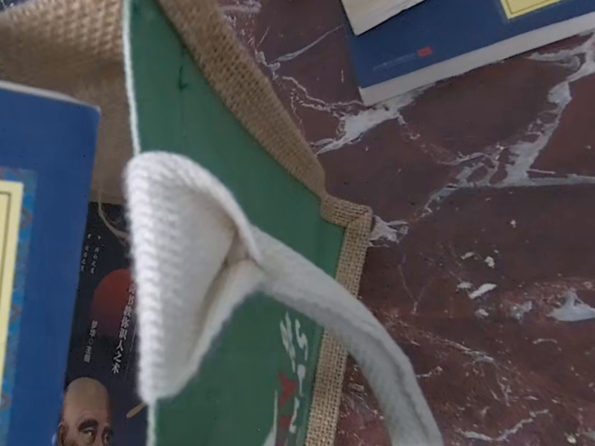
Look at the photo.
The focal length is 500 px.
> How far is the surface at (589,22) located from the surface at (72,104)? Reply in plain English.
I'd say 11.7 inches.
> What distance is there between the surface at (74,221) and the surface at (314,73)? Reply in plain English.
Roughly 10.9 inches in a straight line.
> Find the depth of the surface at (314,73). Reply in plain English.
Maybe 13.9 inches.
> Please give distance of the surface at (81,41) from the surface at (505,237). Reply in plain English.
Around 9.6 inches, point to point.
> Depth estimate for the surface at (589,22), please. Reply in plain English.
Close to 12.2 inches.
